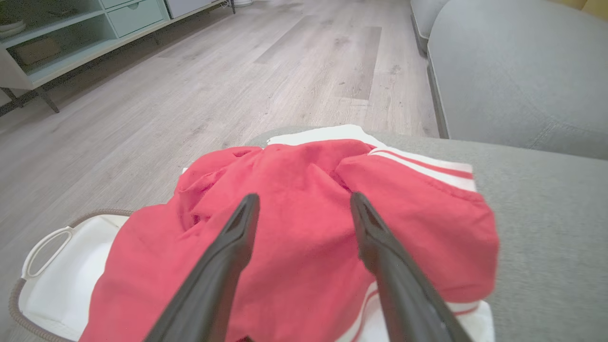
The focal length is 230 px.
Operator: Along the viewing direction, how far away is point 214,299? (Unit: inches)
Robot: About 2.5 in from the camera.
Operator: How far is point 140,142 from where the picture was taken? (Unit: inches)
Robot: That's 37.1 in.
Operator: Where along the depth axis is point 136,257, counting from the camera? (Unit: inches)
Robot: 7.9 in, roughly.
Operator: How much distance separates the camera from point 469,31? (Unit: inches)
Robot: Approximately 29.4 in.
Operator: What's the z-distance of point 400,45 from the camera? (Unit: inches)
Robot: That's 61.7 in.
